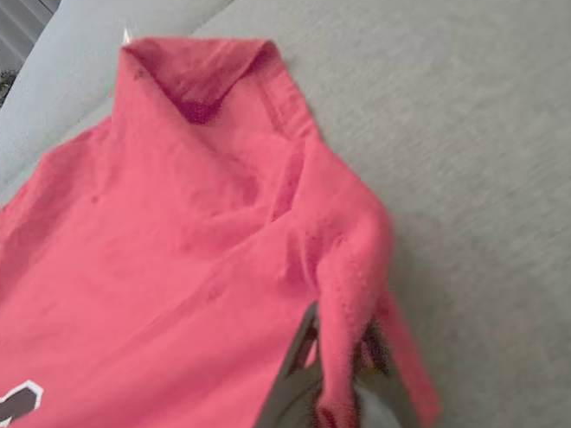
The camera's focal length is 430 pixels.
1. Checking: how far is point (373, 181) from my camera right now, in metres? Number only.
0.15
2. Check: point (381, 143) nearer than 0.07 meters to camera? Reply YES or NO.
NO
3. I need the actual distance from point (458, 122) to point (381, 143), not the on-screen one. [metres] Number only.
0.03
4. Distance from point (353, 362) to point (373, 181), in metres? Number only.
0.08
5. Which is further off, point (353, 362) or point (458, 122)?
point (458, 122)
